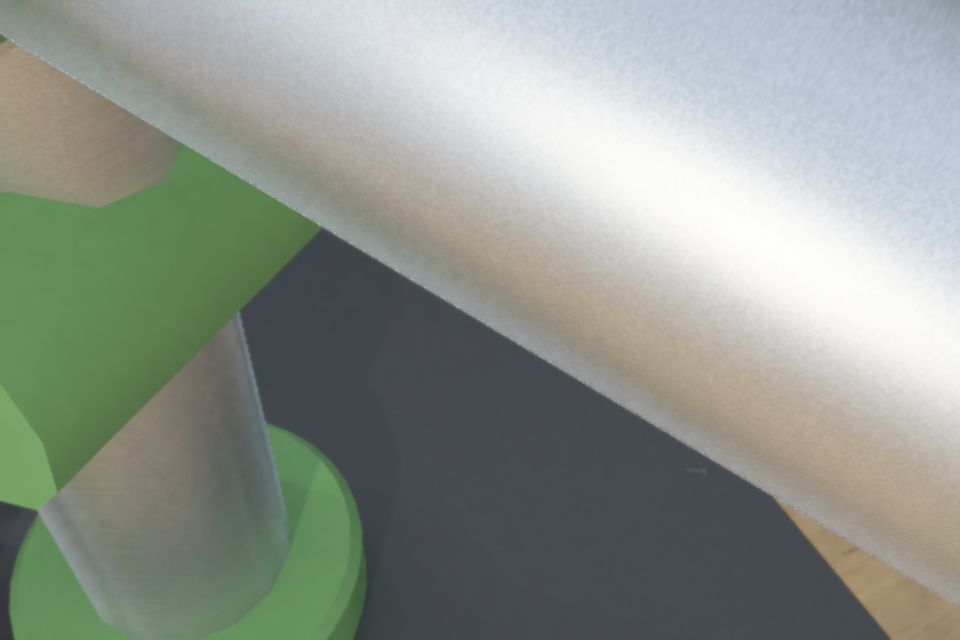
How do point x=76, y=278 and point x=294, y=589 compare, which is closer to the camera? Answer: Point x=76, y=278 is nearer the lens.
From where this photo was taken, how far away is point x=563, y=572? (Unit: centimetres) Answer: Around 39.2 cm.
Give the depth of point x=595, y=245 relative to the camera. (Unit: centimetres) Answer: About 11.1 cm.
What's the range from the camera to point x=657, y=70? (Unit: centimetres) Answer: I'd say 10.4 cm.
